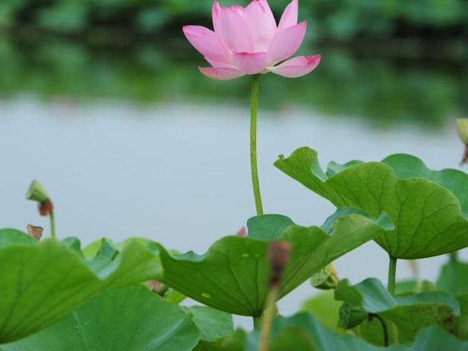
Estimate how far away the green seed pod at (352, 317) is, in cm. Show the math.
Edge pixels: (338, 315), (367, 315)
Real span ≈ 5.4 cm
Apparent span = 367 − 338 = 29 px
Focal length ≈ 1650 px
Depth = focal length × real span ÷ apparent span = 1650 × 5.4 ÷ 29 = 307.2 cm
